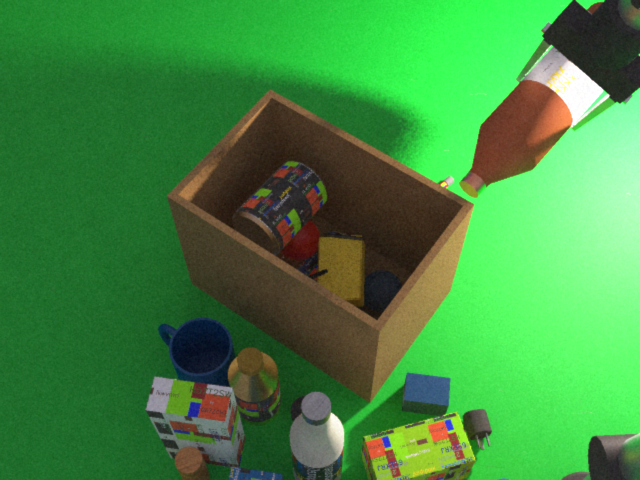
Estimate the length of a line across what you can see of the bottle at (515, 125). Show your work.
True size ≈ 8.5 cm
Opposite edges: (496, 108), (547, 153)
Size in the image = √((547 − 496)² + (153 − 108)²) = 68 px
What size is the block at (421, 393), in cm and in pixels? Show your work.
True size ≈ 5.5 cm
Opposite edges: (404, 391), (448, 397)
Size in the image = √((448 − 404)² + (397 − 391)²) = 44 px
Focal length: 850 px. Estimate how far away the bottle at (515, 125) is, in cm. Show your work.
Depth = focal length × true size ÷ size in the image = 850 × 8.5 ÷ 68 = 106.2 cm
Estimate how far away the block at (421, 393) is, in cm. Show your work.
Depth = focal length × true size ÷ size in the image = 850 × 5.5 ÷ 44 = 106.2 cm
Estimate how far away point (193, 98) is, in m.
1.362
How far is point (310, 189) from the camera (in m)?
1.067
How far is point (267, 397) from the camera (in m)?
1.013
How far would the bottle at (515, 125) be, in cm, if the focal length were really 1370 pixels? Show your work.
Depth = focal length × true size ÷ size in the image = 1370 × 8.5 ÷ 68 = 171.2 cm
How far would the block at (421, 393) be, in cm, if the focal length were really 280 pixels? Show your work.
Depth = focal length × true size ÷ size in the image = 280 × 5.5 ÷ 44 = 35.0 cm
